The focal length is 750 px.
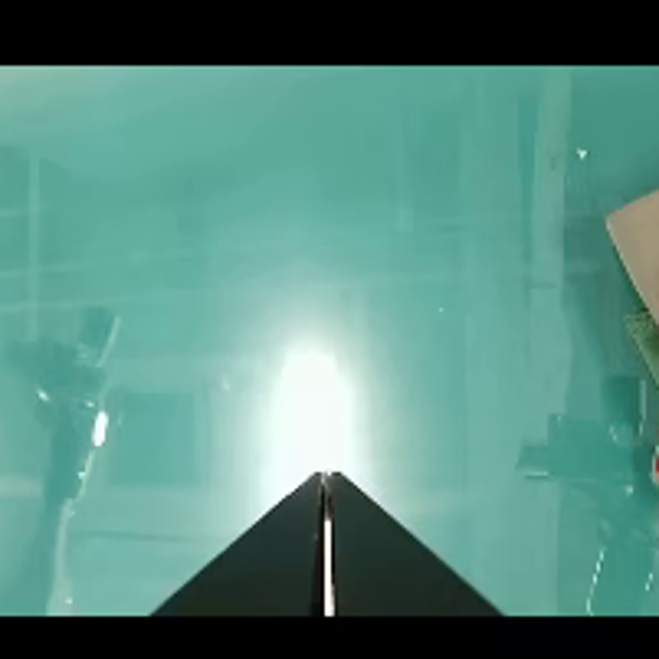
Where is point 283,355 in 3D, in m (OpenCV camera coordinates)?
(-0.029, 0.016, 0.466)

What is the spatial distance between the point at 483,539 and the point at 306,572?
0.324 m

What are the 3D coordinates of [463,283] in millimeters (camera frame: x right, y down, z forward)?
(77, -26, 439)

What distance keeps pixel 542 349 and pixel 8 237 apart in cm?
37.0

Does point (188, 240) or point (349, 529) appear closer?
point (349, 529)

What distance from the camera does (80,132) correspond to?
1.716 feet

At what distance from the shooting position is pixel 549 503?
0.413 m

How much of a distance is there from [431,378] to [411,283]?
0.057 metres

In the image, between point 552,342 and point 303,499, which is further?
point 552,342

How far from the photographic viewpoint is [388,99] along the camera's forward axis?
1.521 feet

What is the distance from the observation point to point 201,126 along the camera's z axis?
498 mm

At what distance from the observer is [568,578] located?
406mm

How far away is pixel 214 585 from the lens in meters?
0.109

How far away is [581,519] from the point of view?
40.7cm

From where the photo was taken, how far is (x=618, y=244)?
1.255 feet

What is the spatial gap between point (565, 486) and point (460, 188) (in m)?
0.178

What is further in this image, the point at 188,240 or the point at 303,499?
the point at 188,240

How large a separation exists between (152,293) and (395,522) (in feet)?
1.266

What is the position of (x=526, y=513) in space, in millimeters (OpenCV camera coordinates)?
(108, 102, 416)

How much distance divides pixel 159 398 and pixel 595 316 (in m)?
0.270

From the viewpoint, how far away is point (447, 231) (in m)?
0.445
